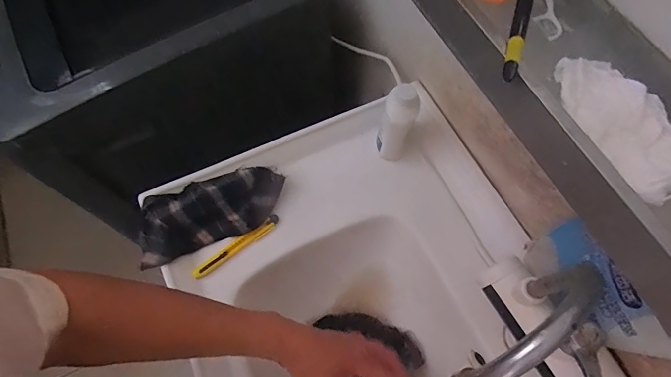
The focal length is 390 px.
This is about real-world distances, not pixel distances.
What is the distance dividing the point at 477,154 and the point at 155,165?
22.34 inches

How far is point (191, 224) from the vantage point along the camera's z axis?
53.1cm

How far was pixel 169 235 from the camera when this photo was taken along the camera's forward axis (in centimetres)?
52.6

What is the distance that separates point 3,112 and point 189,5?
0.317 m

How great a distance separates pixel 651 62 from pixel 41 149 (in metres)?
0.741

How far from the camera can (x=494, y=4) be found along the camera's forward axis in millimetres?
303

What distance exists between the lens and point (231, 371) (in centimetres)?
49.0

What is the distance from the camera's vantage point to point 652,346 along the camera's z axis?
38.0cm

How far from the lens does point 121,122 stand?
0.619 metres

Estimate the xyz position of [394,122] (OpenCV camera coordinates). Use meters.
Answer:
(0.082, -0.091, 0.541)

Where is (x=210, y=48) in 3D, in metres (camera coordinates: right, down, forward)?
(-0.193, -0.217, 0.607)

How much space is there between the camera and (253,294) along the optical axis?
56.1 centimetres

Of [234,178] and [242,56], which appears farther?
[242,56]

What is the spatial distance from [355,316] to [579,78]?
477 mm

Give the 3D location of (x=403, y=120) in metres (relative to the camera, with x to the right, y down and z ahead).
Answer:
(0.093, -0.094, 0.540)

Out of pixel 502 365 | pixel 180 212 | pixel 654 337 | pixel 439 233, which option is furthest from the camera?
pixel 439 233

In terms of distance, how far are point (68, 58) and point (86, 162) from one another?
164mm

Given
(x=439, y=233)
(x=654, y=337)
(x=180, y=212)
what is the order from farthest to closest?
(x=439, y=233)
(x=180, y=212)
(x=654, y=337)

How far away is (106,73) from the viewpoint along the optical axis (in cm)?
56.7

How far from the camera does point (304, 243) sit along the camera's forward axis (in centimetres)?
57.2

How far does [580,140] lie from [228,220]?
42.9 centimetres

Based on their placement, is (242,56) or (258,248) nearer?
(258,248)
